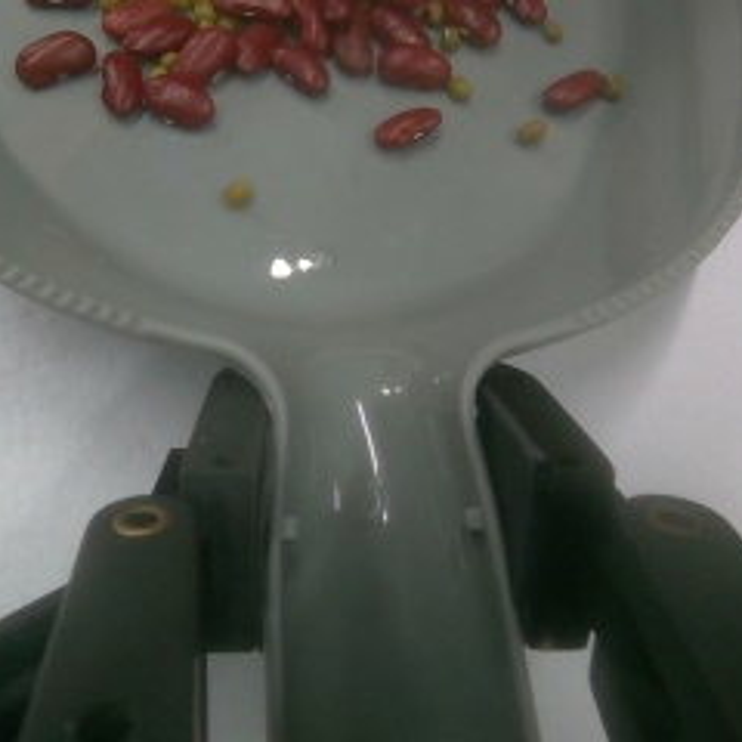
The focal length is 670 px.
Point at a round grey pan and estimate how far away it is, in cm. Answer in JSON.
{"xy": [409, 261], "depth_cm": 12.2}
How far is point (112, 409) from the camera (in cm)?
11.8
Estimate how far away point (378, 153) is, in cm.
13.5
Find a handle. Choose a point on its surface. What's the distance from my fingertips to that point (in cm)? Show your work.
Where the fingertips would meet: at (364, 409), depth ~ 11.2 cm
Handle: at (391, 638), depth ~ 7.2 cm
Forward = object depth - fingertip depth = 7.2 - 11.2 = -4.0 cm
Right of the fingertips ~ -0.1 cm
Down from the fingertips ~ 2.2 cm
Distance = sqrt(forward**2 + right**2 + down**2) = sqrt((-4.0)**2 + (-0.1)**2 + 2.2**2) = 4.6 cm
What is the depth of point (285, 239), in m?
0.12
